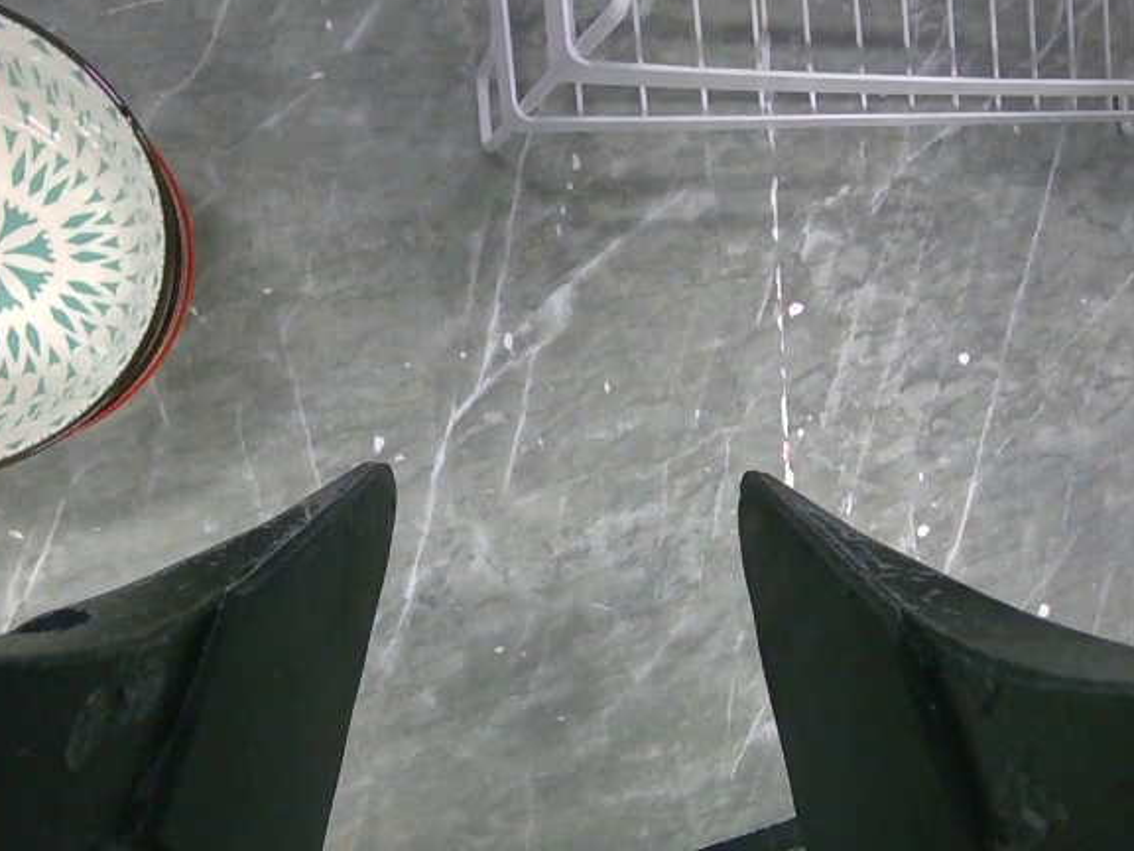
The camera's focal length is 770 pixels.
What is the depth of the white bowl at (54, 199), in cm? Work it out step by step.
True span: about 9.5 cm
Edge pixels: (57, 40), (57, 438)
Span in pixels = 438 - 40 = 398 px
Distance = focal length * true span / span in pixels = 770 * 9.5 / 398 = 18.4 cm
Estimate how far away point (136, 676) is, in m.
0.07
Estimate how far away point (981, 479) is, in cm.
42.1
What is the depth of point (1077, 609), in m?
0.45
